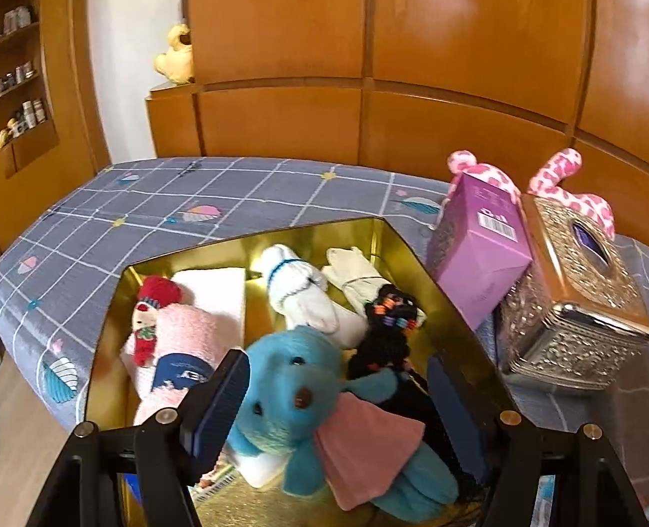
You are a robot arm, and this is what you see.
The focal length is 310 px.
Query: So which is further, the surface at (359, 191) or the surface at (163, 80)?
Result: surface at (163, 80)
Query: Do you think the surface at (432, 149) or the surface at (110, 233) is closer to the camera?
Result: surface at (110, 233)
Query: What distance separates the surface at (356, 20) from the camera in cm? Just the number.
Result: 38.7
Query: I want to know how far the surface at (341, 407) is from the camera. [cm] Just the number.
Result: 14.7
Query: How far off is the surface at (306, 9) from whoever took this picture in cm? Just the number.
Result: 39.5
